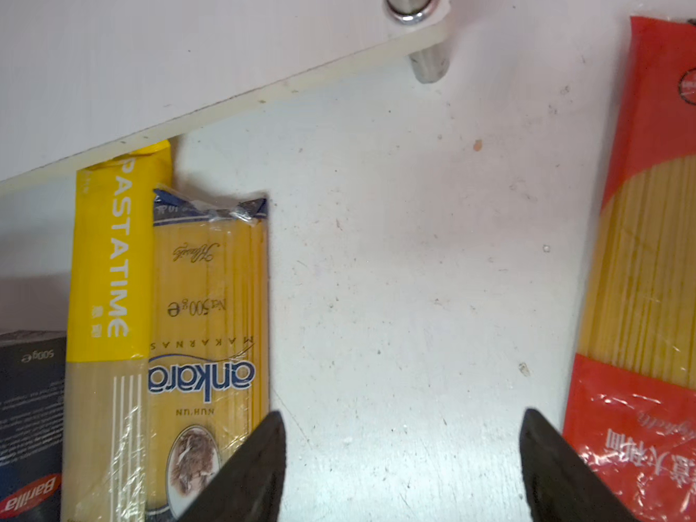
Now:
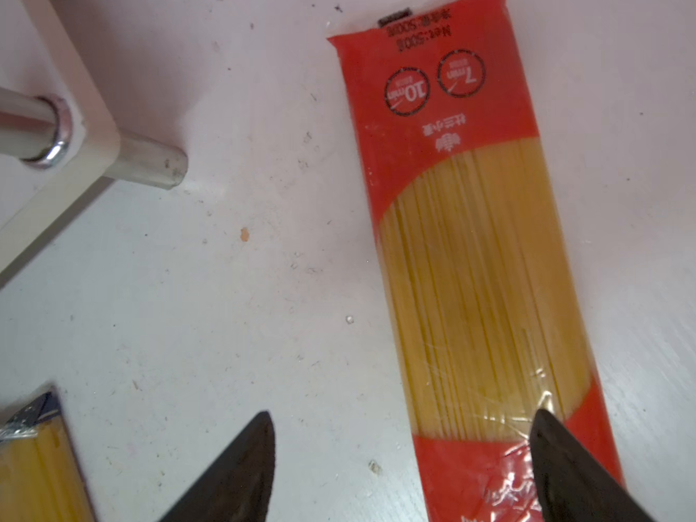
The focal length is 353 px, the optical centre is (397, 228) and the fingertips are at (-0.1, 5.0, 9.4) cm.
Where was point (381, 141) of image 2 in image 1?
[660, 117]
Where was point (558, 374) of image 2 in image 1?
out of view
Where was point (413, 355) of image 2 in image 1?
[611, 295]
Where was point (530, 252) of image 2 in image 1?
out of view
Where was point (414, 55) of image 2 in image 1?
out of view
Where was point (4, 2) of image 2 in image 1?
out of view
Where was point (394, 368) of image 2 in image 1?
[571, 300]
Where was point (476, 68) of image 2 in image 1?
out of view
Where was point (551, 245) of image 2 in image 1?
out of view
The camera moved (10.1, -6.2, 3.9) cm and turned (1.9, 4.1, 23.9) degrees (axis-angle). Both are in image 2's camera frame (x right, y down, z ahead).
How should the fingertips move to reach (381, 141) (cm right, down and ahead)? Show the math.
Same point in image 1: (660, 117)
Lens distortion: small
With the camera's turn undone = (660, 117) rotated by (-1.9, -4.1, -23.9) degrees = (560, 48)
Shift in x = 560 - 381 = 179 px
Pixels from centre = 560 - 397 = 163 px
Depth = (focal length * move right - pixels from centre * move ahead) / shift = (353 * 10.1 - 163 * 3.9) / 179 = (3565.3 - 635.7) / 179 = 2929.6 / 179 = 16.4 cm
Right of the camera ~ -0.7 cm
Down from the camera ~ -3.8 cm
Offset = (right, down, depth) - fingertips = (-0.7, -3.8, 16.4) - (-0.1, 5.0, 9.4) = (-0.6, -8.8, 7.0) cm
Between the fingers? no
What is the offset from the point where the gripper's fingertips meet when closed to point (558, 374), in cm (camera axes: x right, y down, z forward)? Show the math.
Same point in image 1: out of view, so can't triangulate
Estimated depth ~ 13.8 cm
Right of the camera ~ 6.4 cm
Down from the camera ~ 5.4 cm
Offset = (right, down, depth) - fingertips = (6.4, 5.4, 13.8) - (-0.1, 5.0, 9.4) = (6.5, 0.4, 4.4) cm
Between the fingers? no
